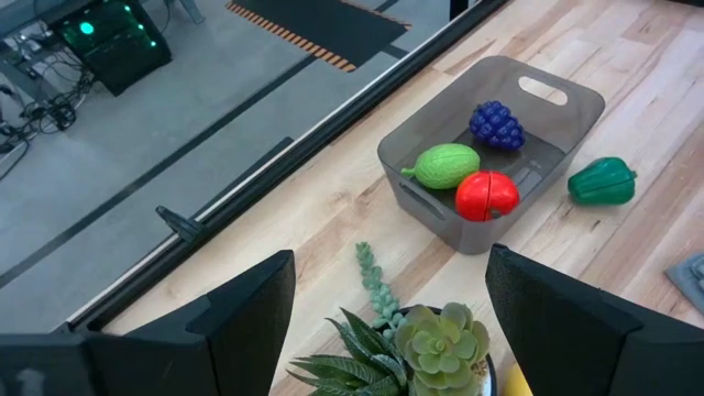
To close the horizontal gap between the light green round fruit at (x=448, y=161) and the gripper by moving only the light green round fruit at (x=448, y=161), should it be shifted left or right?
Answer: left
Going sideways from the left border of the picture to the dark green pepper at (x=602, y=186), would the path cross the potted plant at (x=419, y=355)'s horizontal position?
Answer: yes
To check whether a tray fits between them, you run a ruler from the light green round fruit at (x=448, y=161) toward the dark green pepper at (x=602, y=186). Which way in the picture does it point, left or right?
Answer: right
